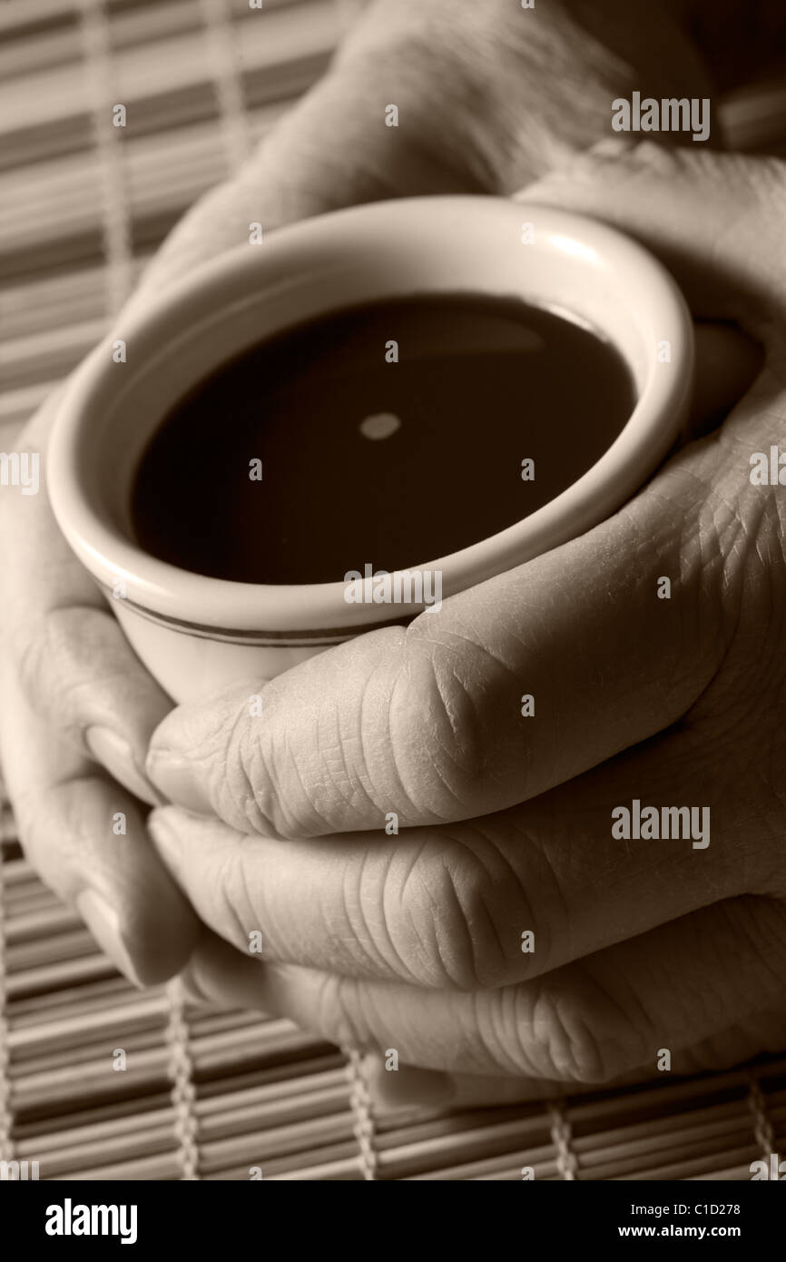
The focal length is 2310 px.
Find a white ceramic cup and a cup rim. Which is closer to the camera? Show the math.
White ceramic cup: at (309, 288), depth: about 31.8 cm
Cup rim: at (456, 568), depth: about 26.6 cm
Depths: 26.6 < 31.8
Closer: cup rim
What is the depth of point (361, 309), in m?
0.322
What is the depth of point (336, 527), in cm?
28.6
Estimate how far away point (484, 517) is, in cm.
28.1
